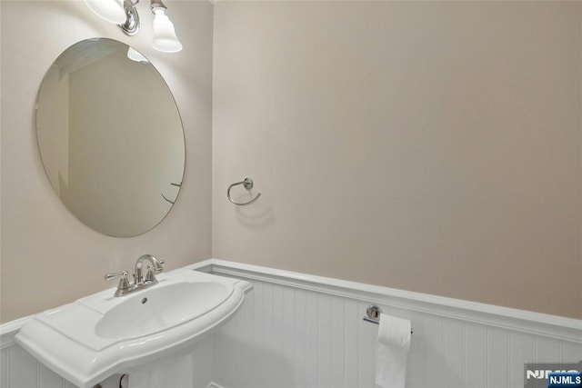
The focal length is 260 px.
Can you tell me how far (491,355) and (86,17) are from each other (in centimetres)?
192

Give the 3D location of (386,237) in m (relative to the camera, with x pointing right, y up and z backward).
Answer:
(0.40, -0.18, -1.08)

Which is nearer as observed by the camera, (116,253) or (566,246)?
(566,246)

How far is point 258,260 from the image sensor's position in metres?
1.35

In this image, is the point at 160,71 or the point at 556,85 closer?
the point at 556,85

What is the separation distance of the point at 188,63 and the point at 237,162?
568 mm

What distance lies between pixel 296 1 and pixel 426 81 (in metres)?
0.73

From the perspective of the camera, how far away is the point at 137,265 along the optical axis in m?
1.03

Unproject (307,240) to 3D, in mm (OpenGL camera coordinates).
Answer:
(80, -222, -1232)

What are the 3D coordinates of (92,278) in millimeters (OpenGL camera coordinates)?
(-758, -322, -983)

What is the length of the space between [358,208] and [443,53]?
2.23 ft

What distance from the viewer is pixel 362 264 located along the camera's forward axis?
1129mm

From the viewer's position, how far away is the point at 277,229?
1.30 meters

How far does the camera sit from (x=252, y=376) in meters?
1.37

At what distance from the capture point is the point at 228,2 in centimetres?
143

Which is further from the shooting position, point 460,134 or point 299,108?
point 299,108

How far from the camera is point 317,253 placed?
47.8 inches

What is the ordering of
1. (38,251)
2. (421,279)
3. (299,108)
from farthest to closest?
1. (299,108)
2. (421,279)
3. (38,251)

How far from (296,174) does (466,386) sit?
1.06 m

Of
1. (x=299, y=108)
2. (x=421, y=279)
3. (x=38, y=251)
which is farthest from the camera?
(x=299, y=108)

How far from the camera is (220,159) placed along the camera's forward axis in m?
1.47

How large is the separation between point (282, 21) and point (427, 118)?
33.3 inches

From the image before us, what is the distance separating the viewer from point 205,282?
1117 millimetres
